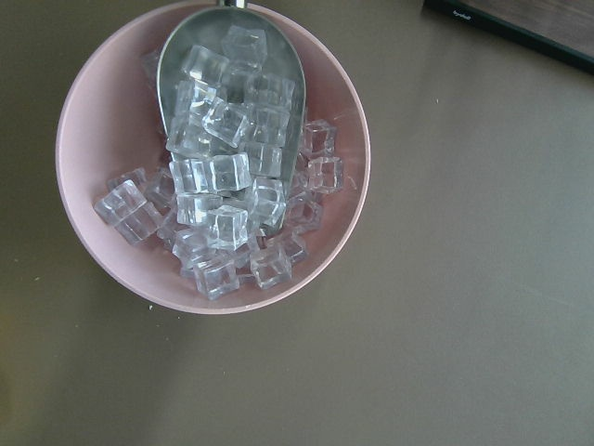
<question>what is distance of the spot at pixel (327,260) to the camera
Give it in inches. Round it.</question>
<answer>About 11 inches.</answer>
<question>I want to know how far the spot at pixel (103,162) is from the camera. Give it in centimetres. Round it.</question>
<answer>About 31 centimetres.</answer>
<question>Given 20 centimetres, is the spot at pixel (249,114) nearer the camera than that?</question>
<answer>No.</answer>
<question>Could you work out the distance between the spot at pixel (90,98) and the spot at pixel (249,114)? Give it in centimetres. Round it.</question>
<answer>About 11 centimetres.</answer>
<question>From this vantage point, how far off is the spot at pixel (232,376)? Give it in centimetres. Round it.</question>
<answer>About 37 centimetres.</answer>
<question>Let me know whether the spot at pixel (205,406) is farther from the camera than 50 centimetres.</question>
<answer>No.</answer>
